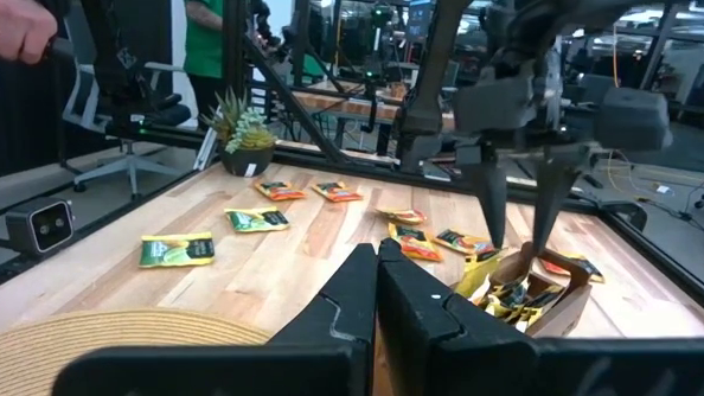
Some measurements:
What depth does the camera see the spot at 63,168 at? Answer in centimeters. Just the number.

267.3

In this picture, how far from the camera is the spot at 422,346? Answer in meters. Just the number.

0.068

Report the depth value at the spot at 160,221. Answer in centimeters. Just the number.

49.0

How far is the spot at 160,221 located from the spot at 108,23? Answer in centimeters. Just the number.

47.8

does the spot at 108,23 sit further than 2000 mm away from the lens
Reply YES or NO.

NO

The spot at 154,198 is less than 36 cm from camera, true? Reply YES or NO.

NO

